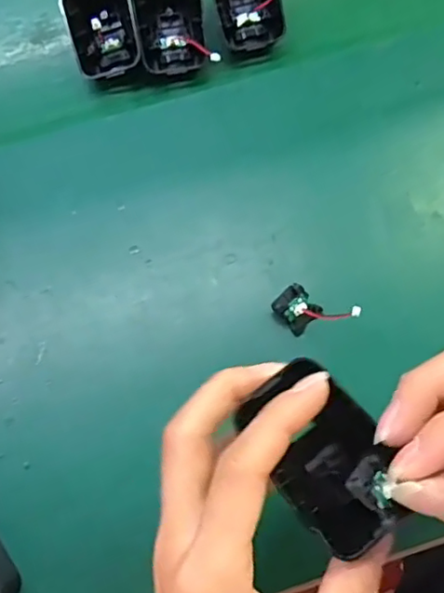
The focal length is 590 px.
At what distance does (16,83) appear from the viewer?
40.0 centimetres

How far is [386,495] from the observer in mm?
204

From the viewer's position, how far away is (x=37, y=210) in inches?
14.13

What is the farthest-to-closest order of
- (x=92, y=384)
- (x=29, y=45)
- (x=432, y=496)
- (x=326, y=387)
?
(x=29, y=45) > (x=92, y=384) > (x=326, y=387) > (x=432, y=496)

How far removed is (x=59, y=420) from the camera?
1.062ft

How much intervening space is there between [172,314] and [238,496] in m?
0.15

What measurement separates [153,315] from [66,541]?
13.0cm

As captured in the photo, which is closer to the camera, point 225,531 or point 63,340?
point 225,531

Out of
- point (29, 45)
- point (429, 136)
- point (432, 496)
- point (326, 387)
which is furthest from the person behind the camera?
point (29, 45)

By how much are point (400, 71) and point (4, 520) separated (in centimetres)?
36.0

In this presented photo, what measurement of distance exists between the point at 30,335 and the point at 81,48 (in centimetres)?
18.9

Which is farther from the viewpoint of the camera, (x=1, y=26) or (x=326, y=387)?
(x=1, y=26)

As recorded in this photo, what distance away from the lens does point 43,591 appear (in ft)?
0.99

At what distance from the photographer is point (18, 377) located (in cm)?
33.2

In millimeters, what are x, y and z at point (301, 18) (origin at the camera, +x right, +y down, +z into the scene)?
(154, -541, 1155)

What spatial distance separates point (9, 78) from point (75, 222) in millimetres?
124

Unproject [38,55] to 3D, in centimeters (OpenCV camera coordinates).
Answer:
(-12.5, -16.4, 40.5)

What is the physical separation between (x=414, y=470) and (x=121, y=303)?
196 mm

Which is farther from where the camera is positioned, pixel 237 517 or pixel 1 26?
pixel 1 26

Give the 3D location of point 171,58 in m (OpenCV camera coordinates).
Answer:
(-0.034, -0.159, 0.397)

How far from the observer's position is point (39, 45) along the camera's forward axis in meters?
0.41

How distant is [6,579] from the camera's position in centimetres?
29.5

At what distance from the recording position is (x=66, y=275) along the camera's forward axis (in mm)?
347
